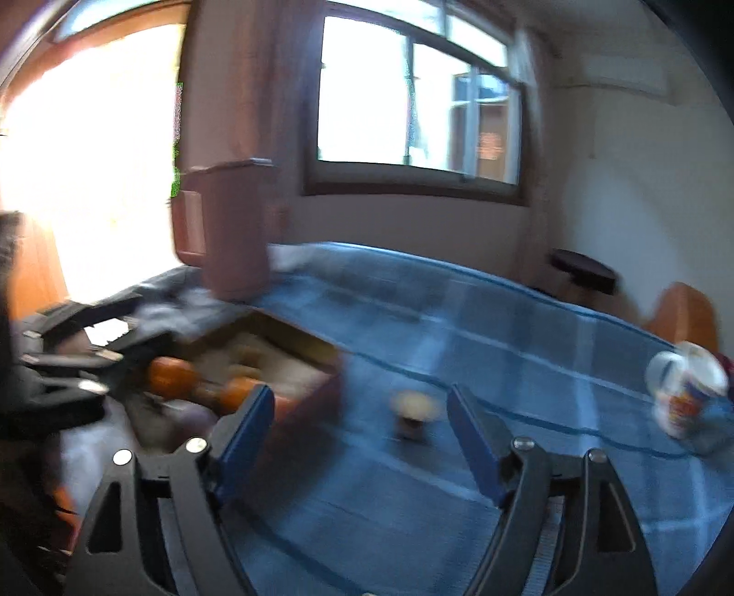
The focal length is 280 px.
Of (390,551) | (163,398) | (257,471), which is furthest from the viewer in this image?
(163,398)

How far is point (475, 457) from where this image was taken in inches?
3.19

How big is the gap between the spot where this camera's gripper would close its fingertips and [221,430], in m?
0.068

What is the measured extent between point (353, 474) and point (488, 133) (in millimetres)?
2257

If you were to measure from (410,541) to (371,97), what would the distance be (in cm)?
160.0

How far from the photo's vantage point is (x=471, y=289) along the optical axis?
0.388 metres

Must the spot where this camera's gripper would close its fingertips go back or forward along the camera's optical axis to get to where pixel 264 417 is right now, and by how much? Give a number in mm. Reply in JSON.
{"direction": "back", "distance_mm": 25}

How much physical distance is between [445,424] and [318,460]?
11.7 cm

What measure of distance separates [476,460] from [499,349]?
0.913 feet

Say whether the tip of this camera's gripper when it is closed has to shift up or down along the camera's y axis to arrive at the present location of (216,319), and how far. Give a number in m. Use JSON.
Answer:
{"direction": "up", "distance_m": 0.028}

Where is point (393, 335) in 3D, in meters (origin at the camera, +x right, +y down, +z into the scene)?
(0.045, 0.027, 0.355)

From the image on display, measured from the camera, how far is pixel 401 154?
4.484 feet

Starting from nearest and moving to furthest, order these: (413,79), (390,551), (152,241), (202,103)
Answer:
(390,551), (202,103), (152,241), (413,79)

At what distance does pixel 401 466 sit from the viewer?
195mm

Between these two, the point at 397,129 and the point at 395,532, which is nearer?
the point at 395,532

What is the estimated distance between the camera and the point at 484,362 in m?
0.304

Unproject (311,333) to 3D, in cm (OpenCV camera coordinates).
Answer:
(-4.7, 1.9, 27.9)

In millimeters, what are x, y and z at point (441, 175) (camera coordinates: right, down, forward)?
(502, -840, 1504)

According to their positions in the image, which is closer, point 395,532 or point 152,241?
point 395,532

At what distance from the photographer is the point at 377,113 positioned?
1187mm

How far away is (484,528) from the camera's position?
0.141 meters

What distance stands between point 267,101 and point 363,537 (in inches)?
46.59

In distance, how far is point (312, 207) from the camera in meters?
1.177

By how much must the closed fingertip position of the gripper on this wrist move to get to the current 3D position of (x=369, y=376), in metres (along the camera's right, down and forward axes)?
(0.011, 0.030, 0.163)

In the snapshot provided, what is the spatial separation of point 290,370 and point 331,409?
72mm

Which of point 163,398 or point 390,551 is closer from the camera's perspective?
point 390,551

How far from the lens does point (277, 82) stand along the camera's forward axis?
74.3 cm
